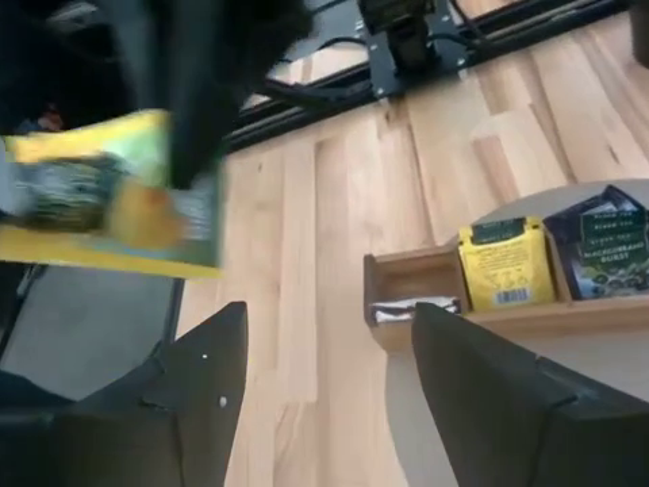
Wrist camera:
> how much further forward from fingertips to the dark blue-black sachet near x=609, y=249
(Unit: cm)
21.7 centimetres
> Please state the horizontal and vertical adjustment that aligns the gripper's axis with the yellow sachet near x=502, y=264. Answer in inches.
6.6 inches right; 3.6 inches down
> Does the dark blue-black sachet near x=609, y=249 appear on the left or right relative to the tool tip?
right
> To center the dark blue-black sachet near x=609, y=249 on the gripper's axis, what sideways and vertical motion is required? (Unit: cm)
23.2 centimetres right; 6.4 centimetres down
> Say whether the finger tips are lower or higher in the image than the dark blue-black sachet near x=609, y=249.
lower
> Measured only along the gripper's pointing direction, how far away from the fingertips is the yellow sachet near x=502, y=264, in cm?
25.0 centimetres
